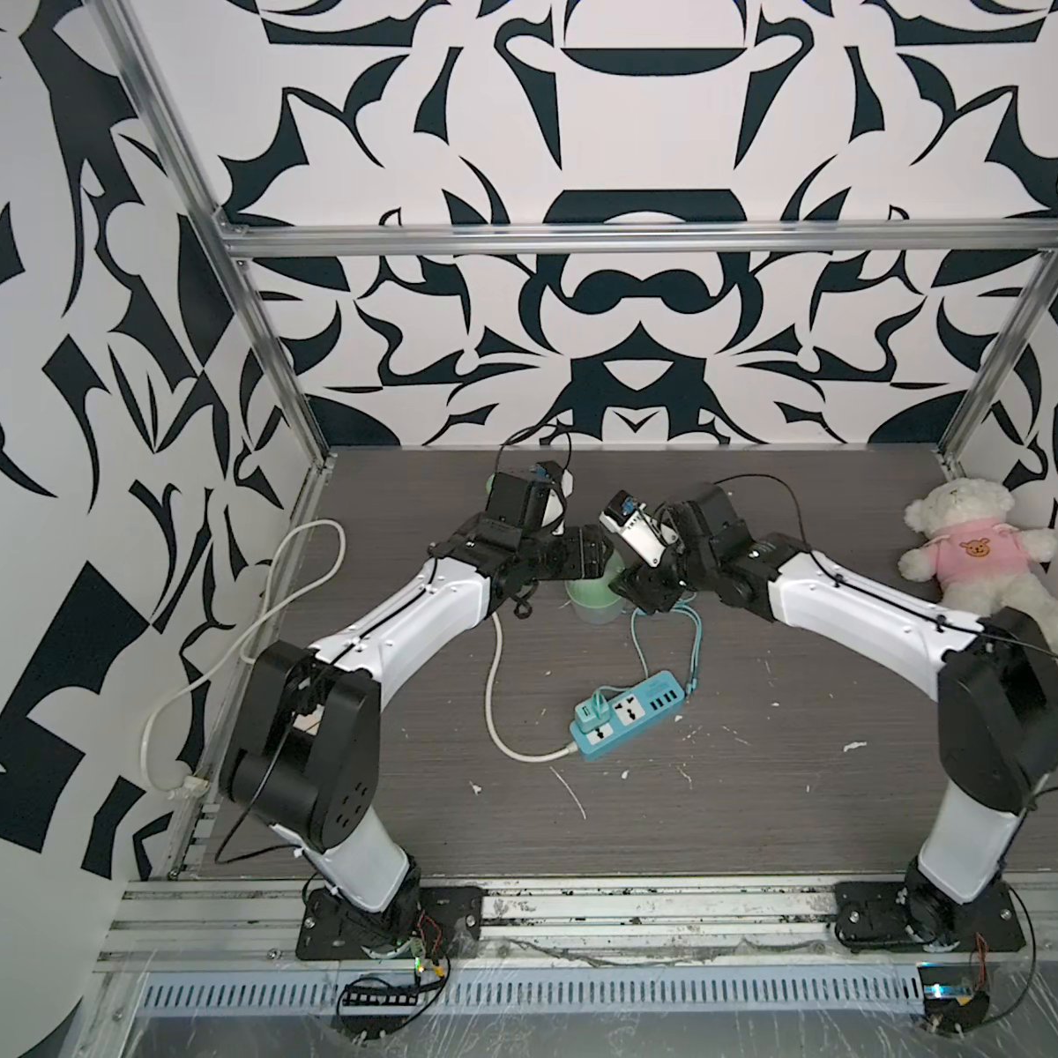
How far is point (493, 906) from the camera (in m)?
0.765
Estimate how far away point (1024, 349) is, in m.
1.069
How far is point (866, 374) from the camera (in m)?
1.172
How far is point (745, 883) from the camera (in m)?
0.785
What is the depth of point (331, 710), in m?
0.452
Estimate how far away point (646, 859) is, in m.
0.800
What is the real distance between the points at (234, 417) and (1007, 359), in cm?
122.1
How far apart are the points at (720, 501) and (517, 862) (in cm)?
49.6
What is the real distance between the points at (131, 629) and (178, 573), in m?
0.094
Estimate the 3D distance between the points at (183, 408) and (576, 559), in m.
0.568
